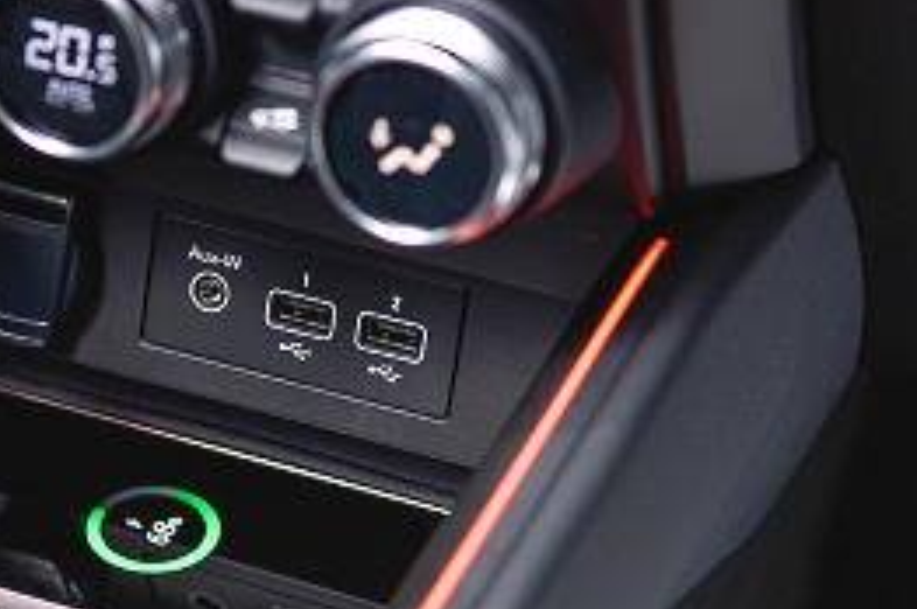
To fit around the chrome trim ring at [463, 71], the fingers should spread 4.6cm.
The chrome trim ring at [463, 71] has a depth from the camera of 77.8cm.
